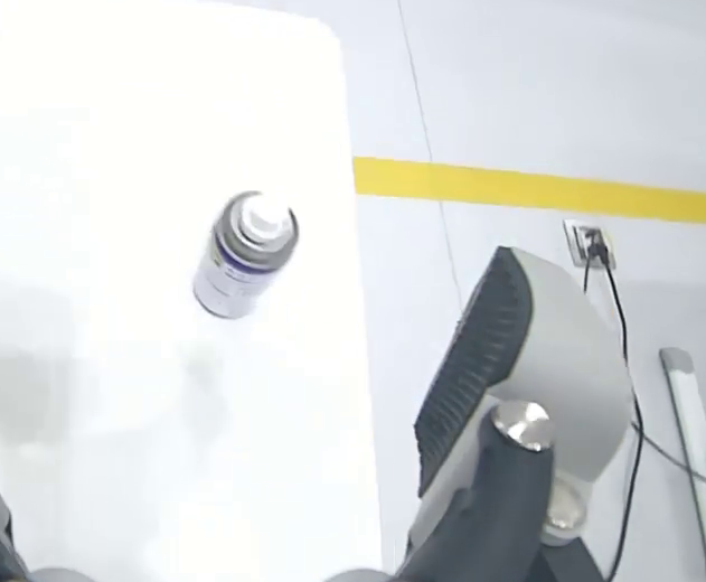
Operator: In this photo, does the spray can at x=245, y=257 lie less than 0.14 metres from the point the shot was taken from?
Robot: No.
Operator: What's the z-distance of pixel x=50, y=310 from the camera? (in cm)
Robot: 30.4 centimetres.
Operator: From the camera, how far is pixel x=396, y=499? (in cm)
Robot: 96.9 centimetres.
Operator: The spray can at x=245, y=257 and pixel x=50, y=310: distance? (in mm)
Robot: 142 millimetres.
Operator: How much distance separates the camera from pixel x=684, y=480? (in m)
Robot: 1.218 metres.
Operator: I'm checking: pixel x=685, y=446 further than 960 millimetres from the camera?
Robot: Yes.
